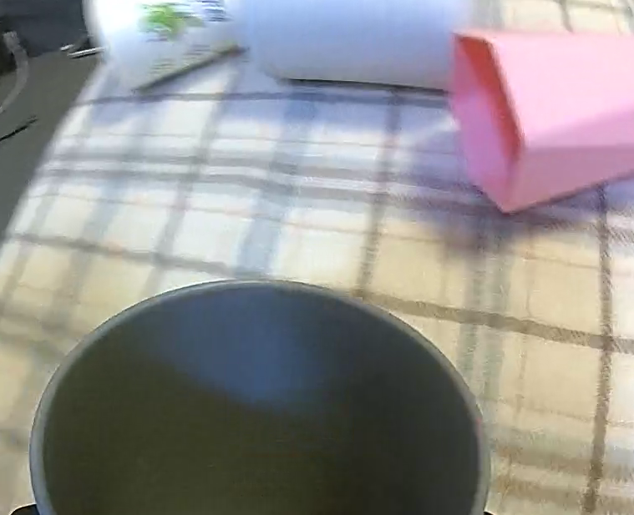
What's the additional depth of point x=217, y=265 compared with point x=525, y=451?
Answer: about 2.5 inches
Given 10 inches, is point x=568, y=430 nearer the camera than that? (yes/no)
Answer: yes
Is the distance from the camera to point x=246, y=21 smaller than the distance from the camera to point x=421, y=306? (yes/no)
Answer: no
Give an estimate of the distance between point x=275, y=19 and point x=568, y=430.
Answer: about 7.8 inches
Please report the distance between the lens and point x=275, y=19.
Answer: about 8.3 inches
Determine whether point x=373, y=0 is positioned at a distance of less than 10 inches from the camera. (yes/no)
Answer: yes
